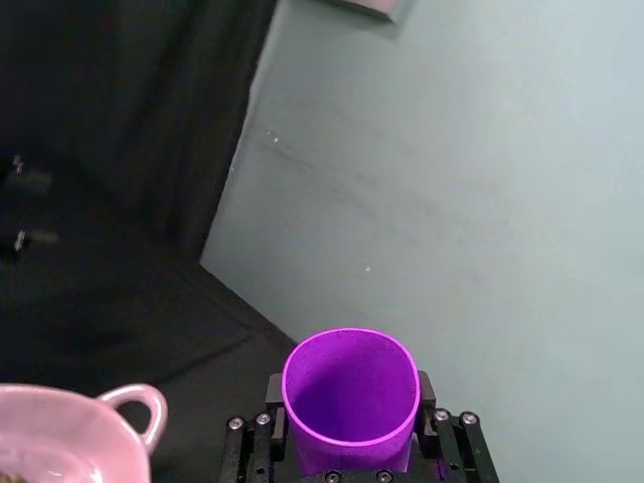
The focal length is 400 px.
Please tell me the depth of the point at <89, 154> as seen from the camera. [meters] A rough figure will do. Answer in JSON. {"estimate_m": 0.80}
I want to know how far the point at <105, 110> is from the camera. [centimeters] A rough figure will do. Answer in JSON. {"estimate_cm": 78}
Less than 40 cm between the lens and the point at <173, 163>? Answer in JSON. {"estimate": false}
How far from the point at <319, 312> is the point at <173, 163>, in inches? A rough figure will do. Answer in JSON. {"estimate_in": 18}
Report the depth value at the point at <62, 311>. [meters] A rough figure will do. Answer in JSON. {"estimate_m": 0.41}
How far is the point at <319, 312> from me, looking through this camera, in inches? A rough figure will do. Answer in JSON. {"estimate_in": 34}
